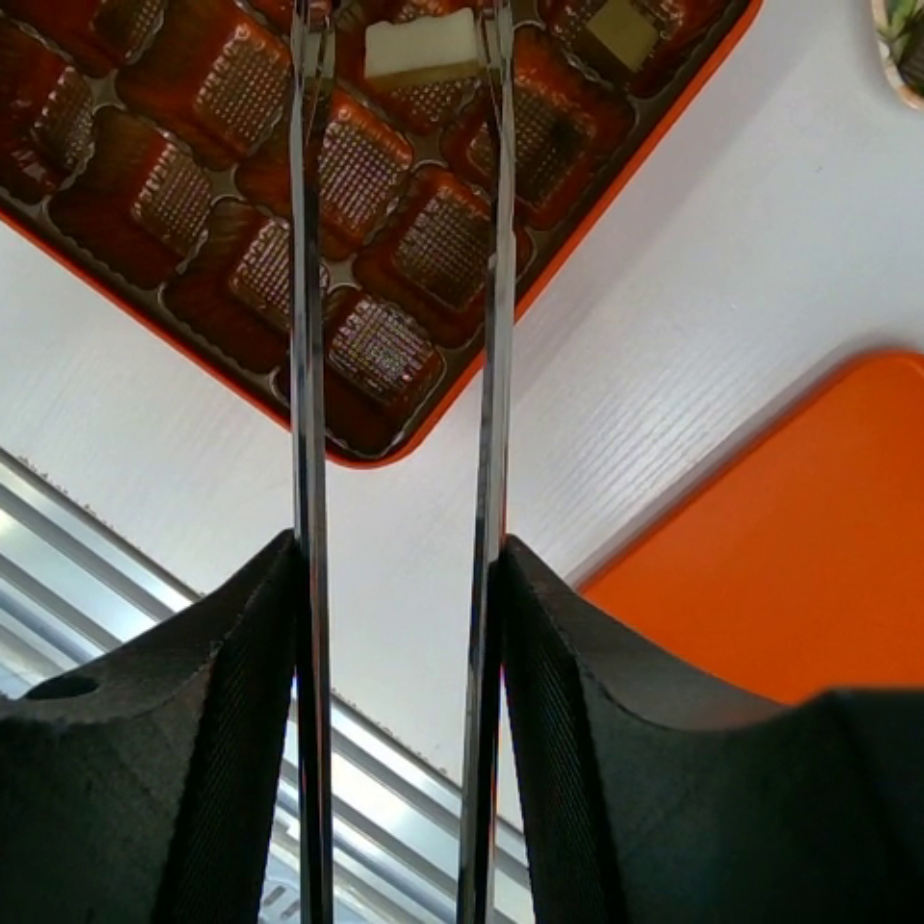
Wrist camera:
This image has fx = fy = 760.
The tray at <116, 126> sits 9.1 in from the camera.
The left/right gap between the gripper fingers and the tray at <116, 126> measures 3.5 in to the left.
